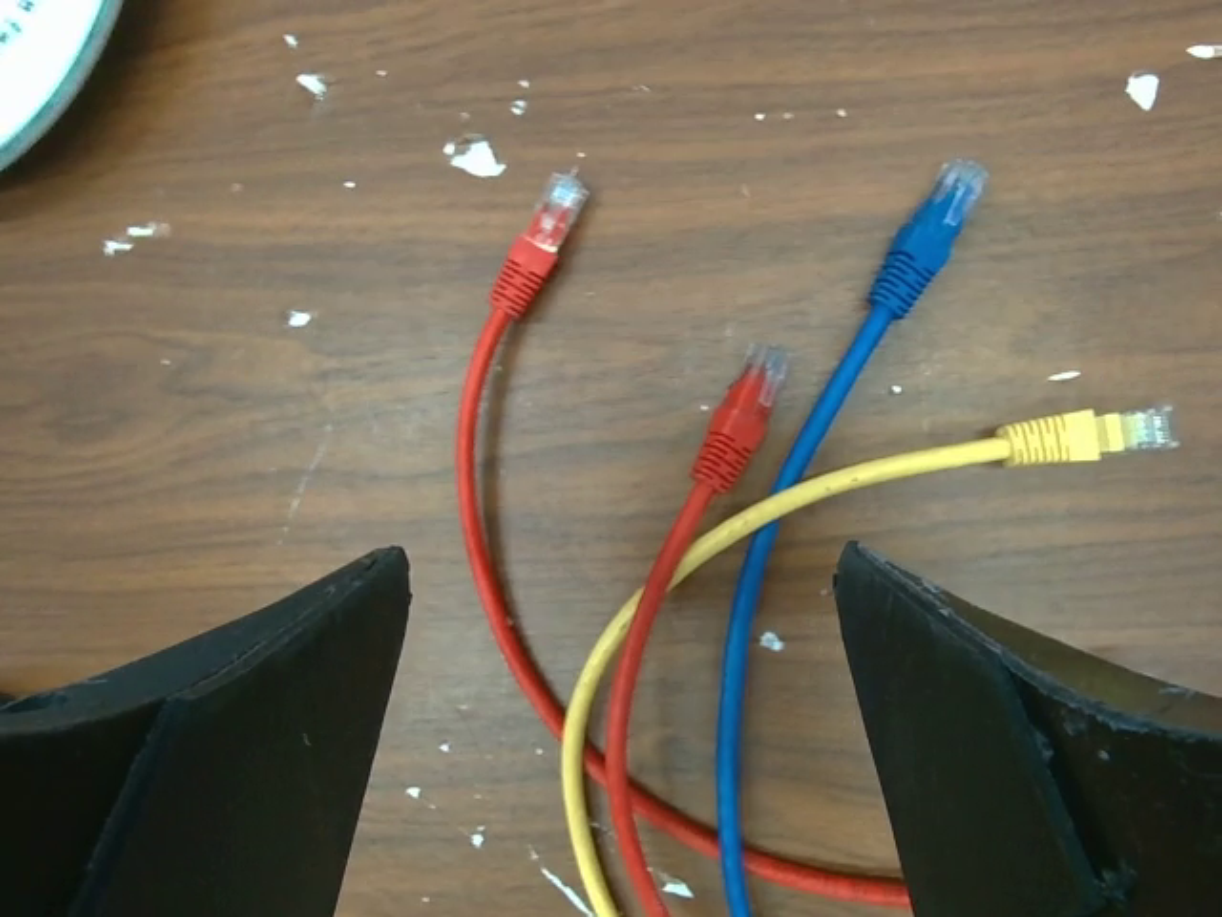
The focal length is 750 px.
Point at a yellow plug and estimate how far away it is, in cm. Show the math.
Location: (1079, 434)
Opposite edges: (1011, 448), (1171, 421)
Size in pixels = √((1171 − 1011)² + (448 − 421)²) = 162 px
True size ≈ 4.3 cm
Distance = focal length × true size / size in pixels = 750 × 4.3 / 162 = 19.9 cm
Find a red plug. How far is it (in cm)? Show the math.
Location: (739, 419)
Opposite edges: (705, 484), (782, 350)
Size in pixels = √((782 − 705)² + (484 − 350)²) = 155 px
True size ≈ 4.6 cm
Distance = focal length × true size / size in pixels = 750 × 4.6 / 155 = 22.3 cm
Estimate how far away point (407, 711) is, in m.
0.24
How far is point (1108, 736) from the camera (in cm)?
6.7
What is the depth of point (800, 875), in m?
0.22
